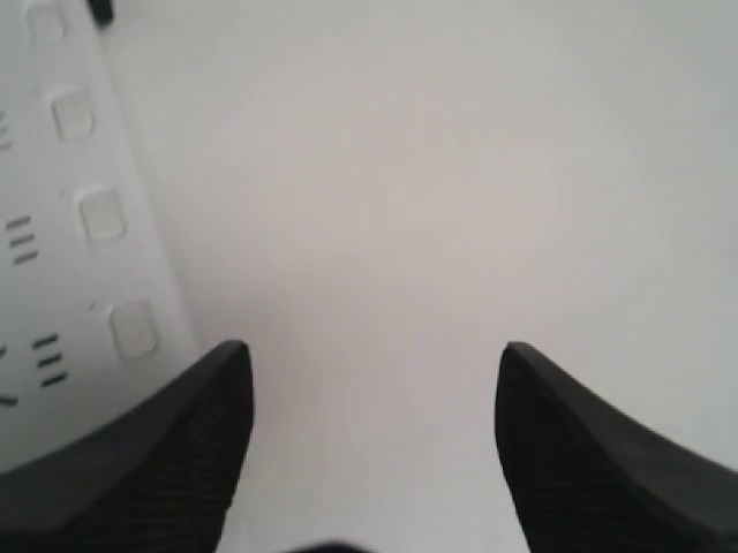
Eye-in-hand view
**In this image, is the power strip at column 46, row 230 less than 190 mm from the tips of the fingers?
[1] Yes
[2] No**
1

